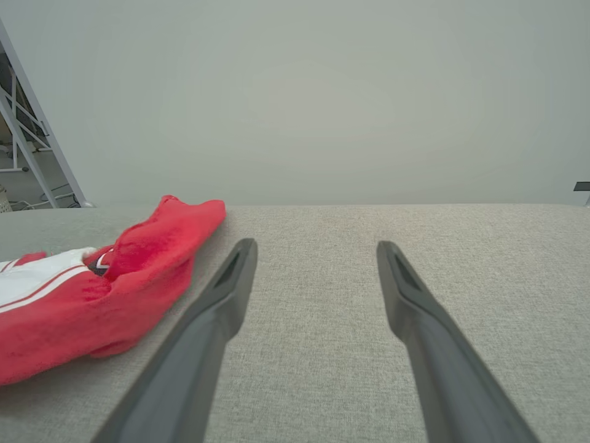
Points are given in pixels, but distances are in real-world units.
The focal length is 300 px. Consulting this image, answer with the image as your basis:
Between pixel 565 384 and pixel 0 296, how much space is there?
0.404 meters

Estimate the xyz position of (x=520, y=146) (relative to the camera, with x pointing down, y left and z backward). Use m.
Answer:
(-0.140, -0.419, -0.535)

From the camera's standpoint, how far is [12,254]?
1.229 feet

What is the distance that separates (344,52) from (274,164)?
253 millimetres

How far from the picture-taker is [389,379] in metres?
0.192

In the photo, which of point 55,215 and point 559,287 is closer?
point 559,287

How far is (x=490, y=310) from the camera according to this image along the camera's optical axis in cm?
23.1

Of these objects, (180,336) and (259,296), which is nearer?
(180,336)

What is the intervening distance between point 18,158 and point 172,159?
209.8 cm

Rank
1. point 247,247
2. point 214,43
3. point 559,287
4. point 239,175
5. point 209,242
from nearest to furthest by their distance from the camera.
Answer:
point 247,247 → point 559,287 → point 209,242 → point 214,43 → point 239,175

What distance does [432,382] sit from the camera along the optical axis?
6.1 centimetres

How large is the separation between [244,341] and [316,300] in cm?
6.7

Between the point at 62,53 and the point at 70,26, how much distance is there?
0.204 ft

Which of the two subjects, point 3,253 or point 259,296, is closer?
point 259,296

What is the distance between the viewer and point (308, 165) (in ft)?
2.077

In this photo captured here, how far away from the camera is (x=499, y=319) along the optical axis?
0.224m

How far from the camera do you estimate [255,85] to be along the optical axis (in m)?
0.566

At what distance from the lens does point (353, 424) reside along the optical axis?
0.568ft

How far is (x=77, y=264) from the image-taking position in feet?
0.818

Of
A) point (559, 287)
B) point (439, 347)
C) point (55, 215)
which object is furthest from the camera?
point (55, 215)

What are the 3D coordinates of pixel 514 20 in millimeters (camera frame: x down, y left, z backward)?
(-310, -339, -436)

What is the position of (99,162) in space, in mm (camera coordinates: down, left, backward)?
(-143, 473, -737)

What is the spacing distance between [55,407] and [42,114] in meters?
0.747
